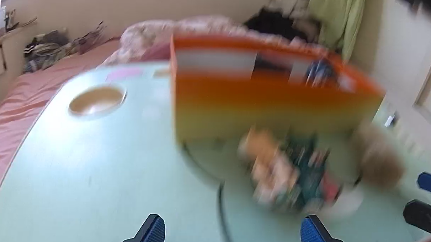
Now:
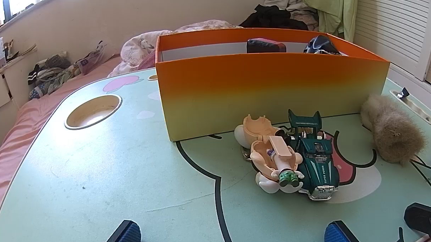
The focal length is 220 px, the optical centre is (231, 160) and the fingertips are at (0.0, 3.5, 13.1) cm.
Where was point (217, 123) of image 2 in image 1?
[223, 130]
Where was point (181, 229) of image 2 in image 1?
[187, 229]
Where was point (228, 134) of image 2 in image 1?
[231, 140]
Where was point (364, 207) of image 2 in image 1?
[346, 220]
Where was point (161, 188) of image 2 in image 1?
[168, 189]
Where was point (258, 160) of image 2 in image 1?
[260, 172]
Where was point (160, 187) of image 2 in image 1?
[167, 188]
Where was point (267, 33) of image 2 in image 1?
[275, 50]
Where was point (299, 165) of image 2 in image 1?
[297, 180]
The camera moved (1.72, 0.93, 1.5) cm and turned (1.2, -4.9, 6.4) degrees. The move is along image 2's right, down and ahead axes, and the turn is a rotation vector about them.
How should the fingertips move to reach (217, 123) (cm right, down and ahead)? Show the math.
Same point in image 1: (223, 130)
Lens distortion: small
Without the rotation = (223, 130) rotated by (-1.2, 4.9, -6.4) degrees = (239, 135)
Parallax in x = 239 - 217 = 22 px
Pixels from centre = 239 - 231 = 8 px
Depth = (focal length * move right - pixels from centre * move ahead) / parallax = (220 * 1.72 - 8 * 1.5) / 22 = (378.4 - 12) / 22 = 366.4 / 22 = 16.7 cm
Right of the camera = (x - centre x) * depth / focal length = (217 - 231) * 16.7 / 220 = -1.1 cm
Down from the camera = (y - centre y) * depth / focal length = (123 - 160) * 16.7 / 220 = -2.8 cm
From the fingertips = (right, down, depth) - fingertips = (-1.1, -2.8, 16.7) - (0.0, 3.5, 13.1) = (-1.1, -6.3, 3.6) cm
Between the fingers? no
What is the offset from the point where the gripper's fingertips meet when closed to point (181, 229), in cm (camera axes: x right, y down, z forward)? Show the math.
Same point in image 1: (187, 229)
Lens distortion: small
Without the rotation = (187, 229) rotated by (-1.2, 4.9, -6.4) degrees = (214, 237)
Parallax in x = 214 - 181 = 33 px
Pixels from centre = 214 - 231 = -17 px
Depth = (focal length * move right - pixels from centre * move ahead) / parallax = (220 * 1.72 - (-17) * 1.5) / 33 = (378.4 - (-25.5)) / 33 = 403.9 / 33 = 12.2 cm
Right of the camera ≈ -2.9 cm
Down from the camera ≈ 4.1 cm
From the fingertips = (right, down, depth) - fingertips = (-2.9, 4.1, 12.2) - (0.0, 3.5, 13.1) = (-2.9, 0.6, -0.9) cm
Between the fingers? maybe
